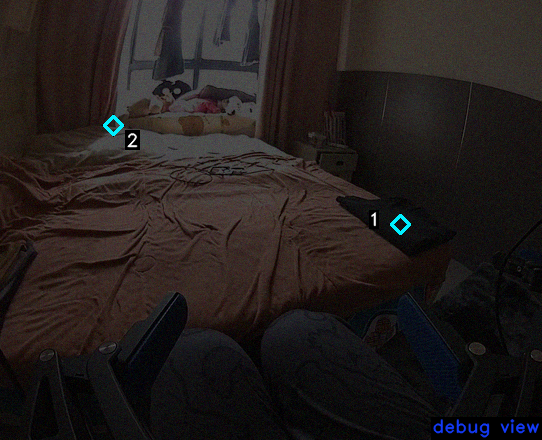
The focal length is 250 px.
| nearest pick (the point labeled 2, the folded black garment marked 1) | The folded black garment marked 1 |
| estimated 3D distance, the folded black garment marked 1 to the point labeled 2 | 182 centimetres |
